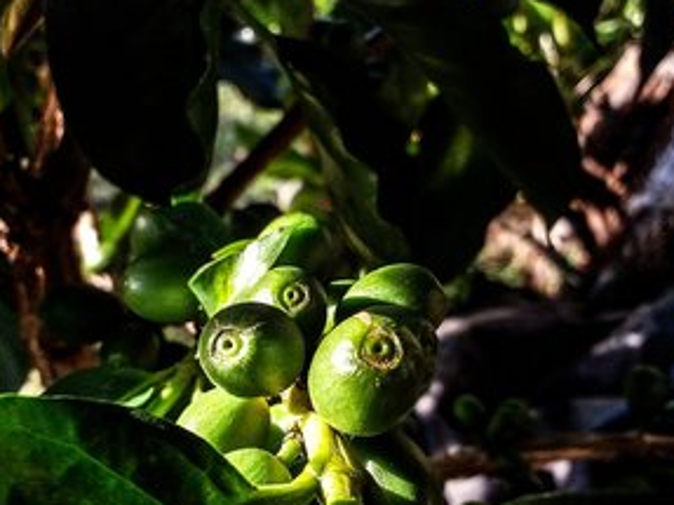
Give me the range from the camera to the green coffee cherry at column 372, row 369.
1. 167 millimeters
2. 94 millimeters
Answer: 1.
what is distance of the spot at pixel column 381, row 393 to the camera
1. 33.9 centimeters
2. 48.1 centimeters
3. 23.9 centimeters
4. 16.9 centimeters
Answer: 4.
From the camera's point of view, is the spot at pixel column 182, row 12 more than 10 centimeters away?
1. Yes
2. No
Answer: 1.
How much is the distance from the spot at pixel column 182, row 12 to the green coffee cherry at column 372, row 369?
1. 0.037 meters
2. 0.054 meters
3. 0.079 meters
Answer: 3.
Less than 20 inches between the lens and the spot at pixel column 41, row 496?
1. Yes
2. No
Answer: 1.
